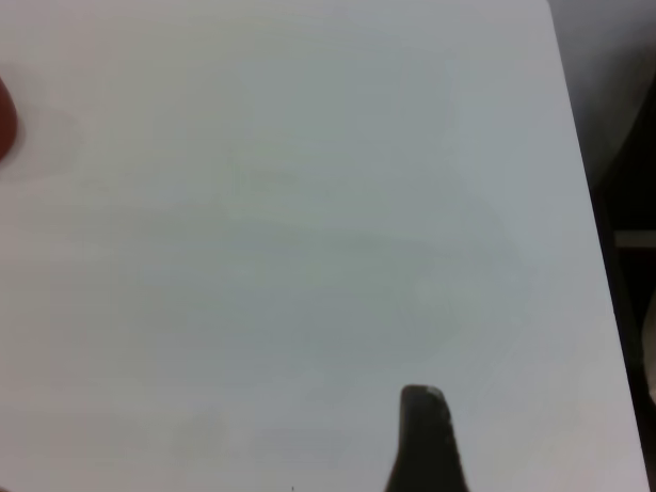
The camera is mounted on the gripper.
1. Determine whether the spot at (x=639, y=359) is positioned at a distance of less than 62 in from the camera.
Yes.
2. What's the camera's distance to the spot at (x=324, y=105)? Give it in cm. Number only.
58.3
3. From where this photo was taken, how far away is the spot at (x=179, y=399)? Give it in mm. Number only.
434
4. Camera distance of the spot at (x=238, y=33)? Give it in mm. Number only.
619
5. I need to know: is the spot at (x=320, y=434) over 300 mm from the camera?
Yes.
